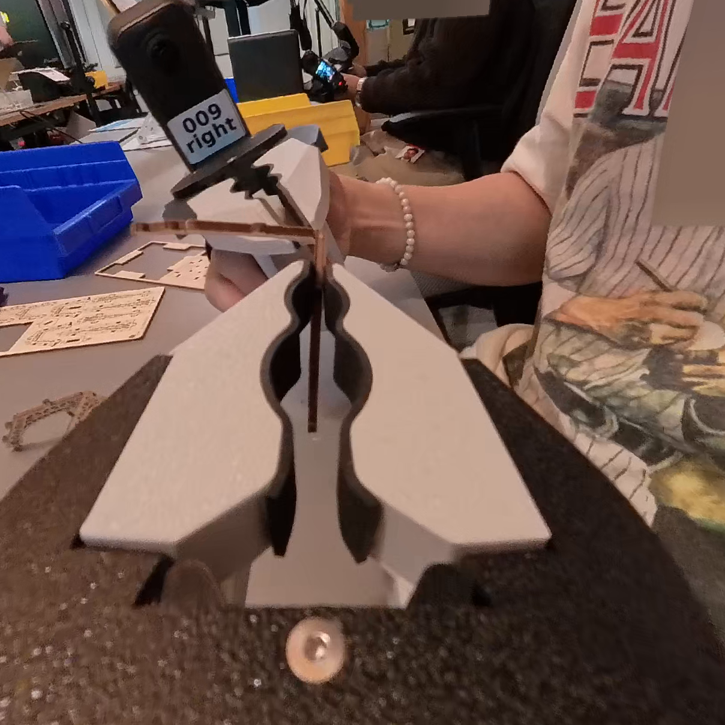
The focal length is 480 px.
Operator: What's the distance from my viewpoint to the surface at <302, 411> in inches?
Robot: ~11.6 inches
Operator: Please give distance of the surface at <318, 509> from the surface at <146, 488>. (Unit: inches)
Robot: ~6.9 inches
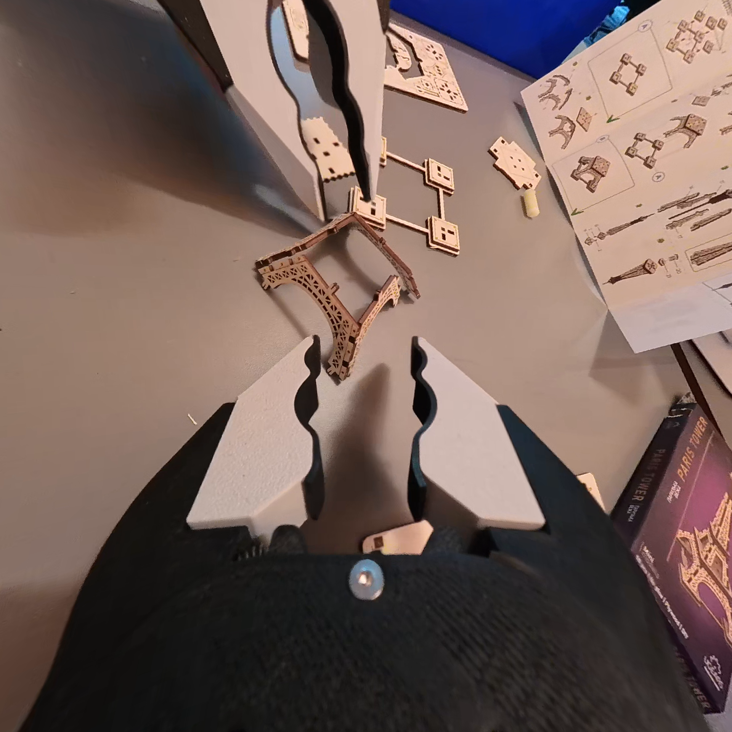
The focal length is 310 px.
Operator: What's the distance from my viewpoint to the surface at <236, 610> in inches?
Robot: ~1.8 inches
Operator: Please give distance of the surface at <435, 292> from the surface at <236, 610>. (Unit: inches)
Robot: ~7.5 inches
